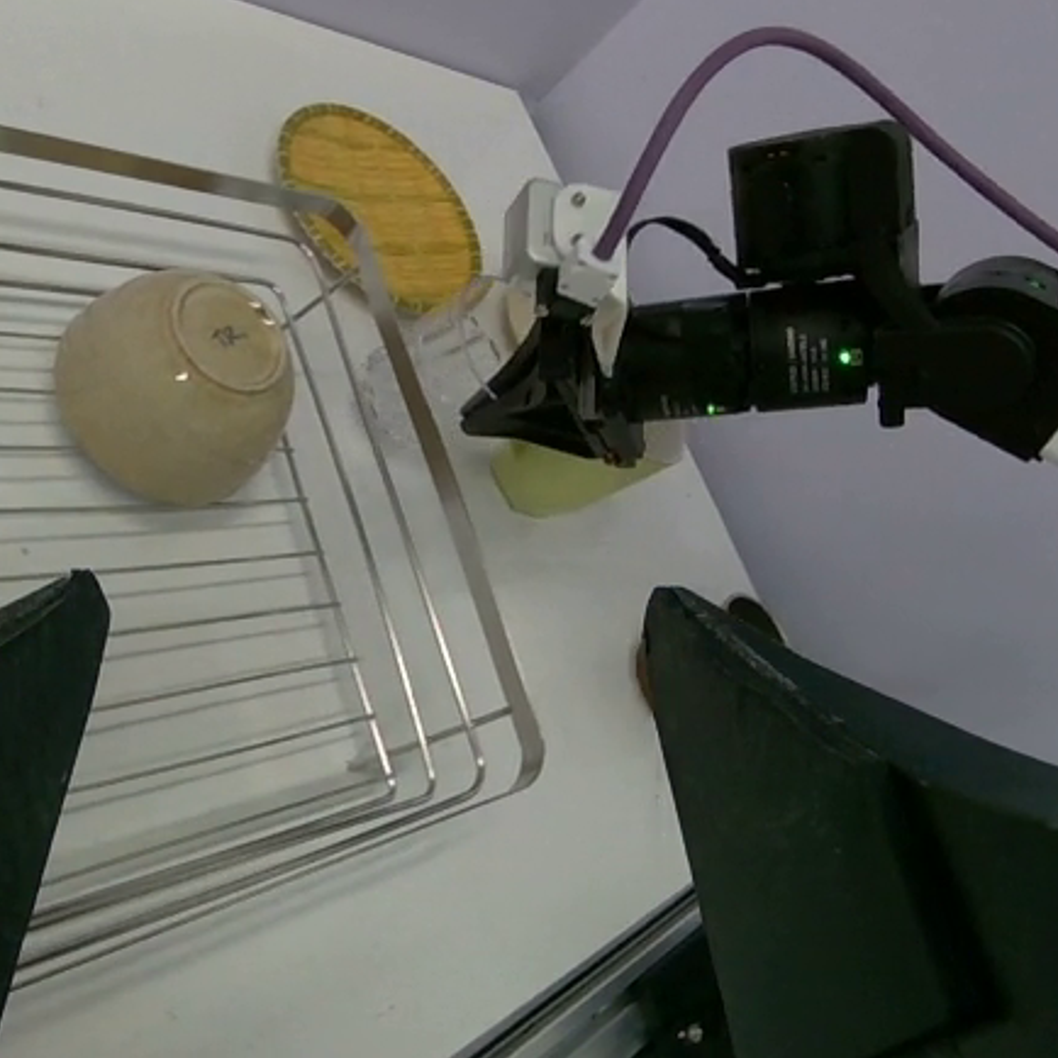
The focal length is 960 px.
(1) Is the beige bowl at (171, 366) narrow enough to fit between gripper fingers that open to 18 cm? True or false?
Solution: True.
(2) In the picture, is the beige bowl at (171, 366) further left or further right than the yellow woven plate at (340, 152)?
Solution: Left.
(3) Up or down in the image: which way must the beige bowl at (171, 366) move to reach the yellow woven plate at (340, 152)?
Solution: Up.
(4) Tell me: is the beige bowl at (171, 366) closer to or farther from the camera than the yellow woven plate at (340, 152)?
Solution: Closer.
